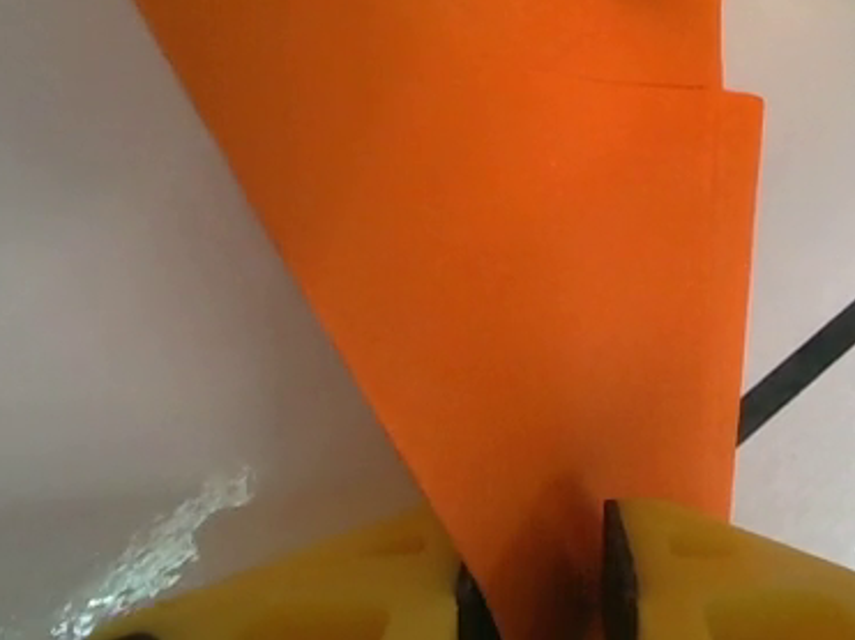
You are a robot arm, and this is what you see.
vertical error from the tool axis to the orange sheet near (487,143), wrist view: Up: 3.4 centimetres
forward gap from the jaw tips along the gripper's axis to the orange sheet: 2.5 centimetres
